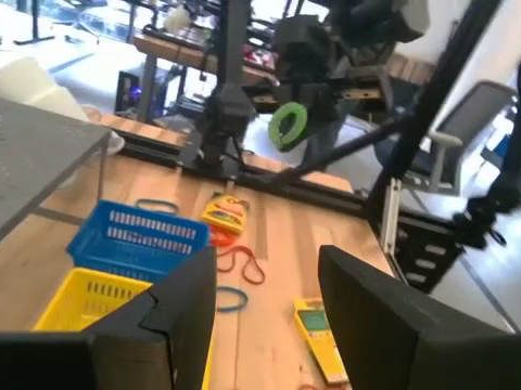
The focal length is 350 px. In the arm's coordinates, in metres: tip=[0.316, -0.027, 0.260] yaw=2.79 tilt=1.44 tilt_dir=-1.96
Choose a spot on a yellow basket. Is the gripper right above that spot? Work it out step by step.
Yellow basket: at (93, 291)
Where the gripper would land: below the picture
Gap right in the picture ≈ -0.108 m
Gap up in the picture ≈ 0.190 m
Picture right, in the arm's axes = (cos(yaw), sin(yaw)) = (cos(2.79), sin(2.79)) = (-0.939, 0.344)
Picture up, in the arm's axes = (-sin(yaw), cos(yaw)) = (-0.344, -0.939)
Move = gap right * picture right + gap up * picture up = -0.108 * (-0.939, 0.344) + 0.190 * (-0.344, -0.939) = (0.036, -0.216) m
Target = tip + move = (0.316, -0.027) + (0.036, -0.216) = (0.352, -0.243) m
Distance to move = sqrt(0.036^2 + (-0.216)^2) = 0.219 m
Lined up (within 0.02 m)? 0.219 >= 0.02, so no
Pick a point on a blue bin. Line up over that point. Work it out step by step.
Blue bin: at (132, 243)
Where the gripper would land: below the picture
Gap right in the picture ≈ -0.098 m
Gap up in the picture ≈ 0.316 m
Picture right, in the arm's axes = (cos(yaw), sin(yaw)) = (cos(2.79), sin(2.79)) = (-0.939, 0.344)
Picture up, in the arm's axes = (-sin(yaw), cos(yaw)) = (-0.344, -0.939)
Move = gap right * picture right + gap up * picture up = -0.098 * (-0.939, 0.344) + 0.316 * (-0.344, -0.939) = (-0.017, -0.330) m
Target = tip + move = (0.316, -0.027) + (-0.017, -0.330) = (0.299, -0.357) m
Distance to move = sqrt((-0.017)^2 + (-0.330)^2) = 0.330 m
Lined up already (within 0.02 m)? 0.330 >= 0.02, so no
